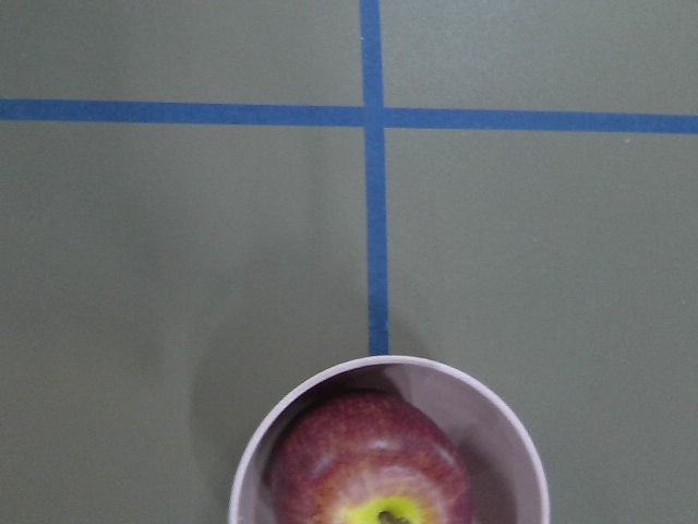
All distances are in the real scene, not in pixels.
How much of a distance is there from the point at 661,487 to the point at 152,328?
26.4 cm

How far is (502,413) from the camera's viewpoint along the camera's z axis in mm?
197

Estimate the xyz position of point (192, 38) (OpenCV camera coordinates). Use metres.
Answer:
(-0.074, -0.107, 0.240)

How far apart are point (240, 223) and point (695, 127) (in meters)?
0.239

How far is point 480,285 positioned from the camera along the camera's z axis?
9.83 inches

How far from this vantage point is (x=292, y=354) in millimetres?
240

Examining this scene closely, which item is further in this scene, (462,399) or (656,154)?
(656,154)

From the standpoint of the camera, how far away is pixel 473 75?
25.2 centimetres

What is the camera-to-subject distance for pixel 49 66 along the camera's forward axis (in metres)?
0.233

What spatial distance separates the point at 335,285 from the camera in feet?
0.798

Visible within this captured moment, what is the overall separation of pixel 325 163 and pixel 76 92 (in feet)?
0.393

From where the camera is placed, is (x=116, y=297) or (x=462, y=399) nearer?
(x=462, y=399)

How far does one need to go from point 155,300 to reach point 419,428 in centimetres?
13.2

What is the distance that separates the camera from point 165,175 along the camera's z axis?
237 mm

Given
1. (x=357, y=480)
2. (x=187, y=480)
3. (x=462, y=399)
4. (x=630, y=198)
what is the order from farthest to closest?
1. (x=630, y=198)
2. (x=187, y=480)
3. (x=462, y=399)
4. (x=357, y=480)

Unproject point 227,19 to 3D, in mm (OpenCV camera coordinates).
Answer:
(-58, -117, 242)

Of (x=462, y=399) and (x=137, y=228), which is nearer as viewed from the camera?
(x=462, y=399)

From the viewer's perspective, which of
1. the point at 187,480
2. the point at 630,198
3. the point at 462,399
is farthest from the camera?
the point at 630,198

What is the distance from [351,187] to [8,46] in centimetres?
17.1

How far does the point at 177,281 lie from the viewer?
23.6 cm

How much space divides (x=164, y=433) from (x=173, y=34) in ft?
0.614

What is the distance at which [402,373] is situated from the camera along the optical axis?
209mm

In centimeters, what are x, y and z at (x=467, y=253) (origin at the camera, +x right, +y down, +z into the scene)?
(5.8, -0.5, 25.0)
